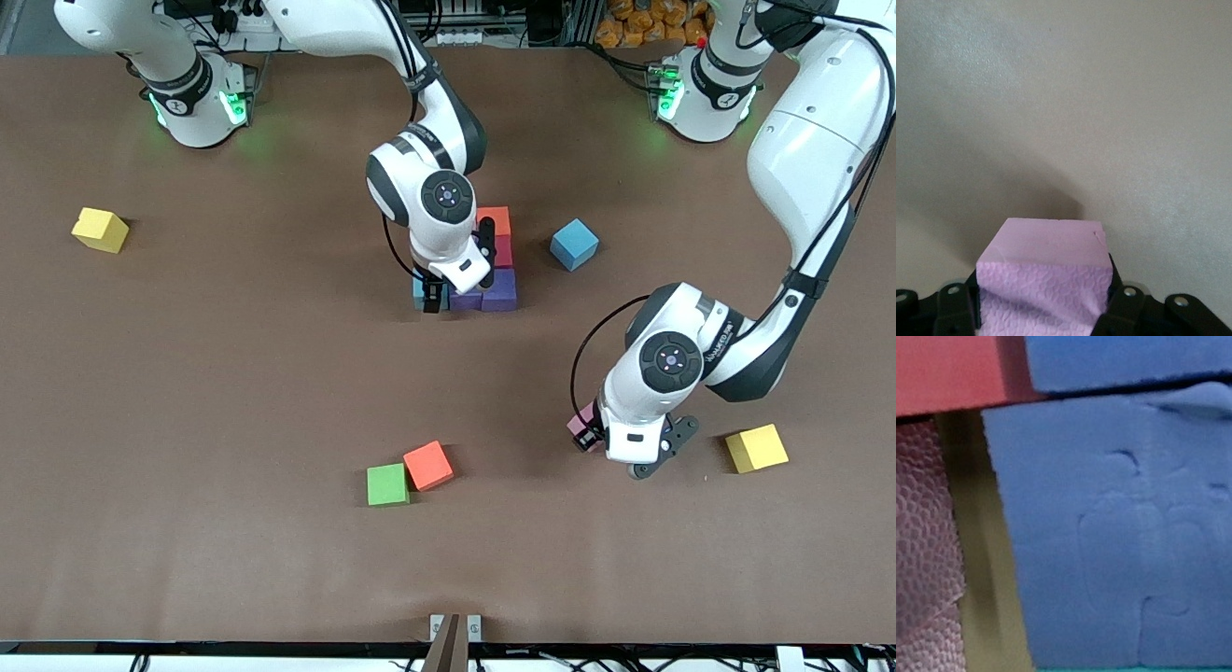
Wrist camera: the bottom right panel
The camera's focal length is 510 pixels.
### How far is pixel column 1118, row 353 from where the picture was taken? Report lengths in cm. No need to be exact. Answer in JSON.
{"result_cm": 10}

### dist pixel column 1087, row 594 to pixel column 1224, row 389? Report lengths in cm. No need to be exact. Answer in JSON.
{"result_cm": 5}

### Looking at this photo, what's the depth of pixel column 1087, row 594? Report lengths in cm. No need to be exact. Answer in JSON.
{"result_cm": 11}

### How far off is pixel column 1224, row 389 from whoever took this picture? Report lengths in cm. No need to be exact. Answer in JSON.
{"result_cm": 9}

